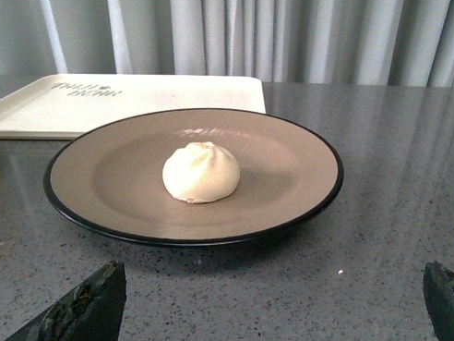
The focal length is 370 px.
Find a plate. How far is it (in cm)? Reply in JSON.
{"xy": [103, 180], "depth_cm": 29.1}
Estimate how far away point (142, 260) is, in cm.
25.5
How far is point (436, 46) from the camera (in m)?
0.65
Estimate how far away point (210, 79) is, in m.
0.67
